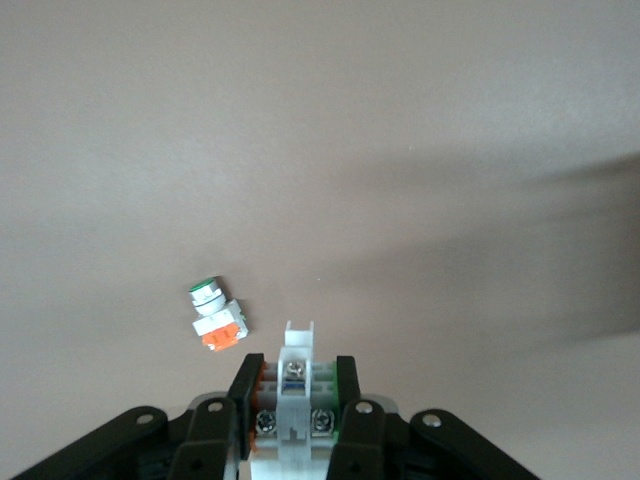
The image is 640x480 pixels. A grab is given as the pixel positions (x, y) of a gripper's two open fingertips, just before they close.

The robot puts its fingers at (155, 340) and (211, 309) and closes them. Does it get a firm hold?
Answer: No

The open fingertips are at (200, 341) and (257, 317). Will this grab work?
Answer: Yes

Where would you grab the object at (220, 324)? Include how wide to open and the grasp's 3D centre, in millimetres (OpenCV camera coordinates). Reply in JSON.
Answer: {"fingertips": [[191, 322], [244, 298]], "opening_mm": 58, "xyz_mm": [-101, 64, 373]}

